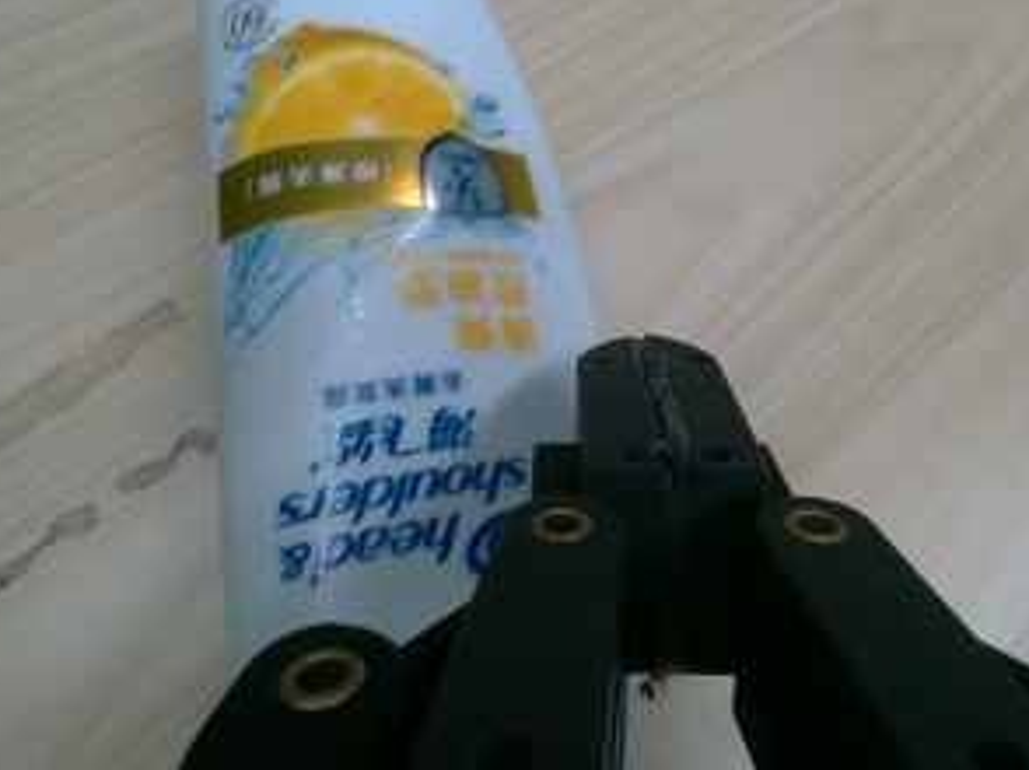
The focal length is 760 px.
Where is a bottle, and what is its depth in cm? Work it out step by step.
Location: (407, 309)
Edge pixels: (219, 297), (583, 281)
Size in pixels = √((583 − 219)² + (297 − 281)²) = 364 px
Physical size ≈ 6.0 cm
Distance from the camera = focal length × physical size ÷ size in pixels = 760 × 6.0 ÷ 364 = 12.5 cm
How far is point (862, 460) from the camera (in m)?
0.14
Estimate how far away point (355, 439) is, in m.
0.11
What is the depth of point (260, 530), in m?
0.11
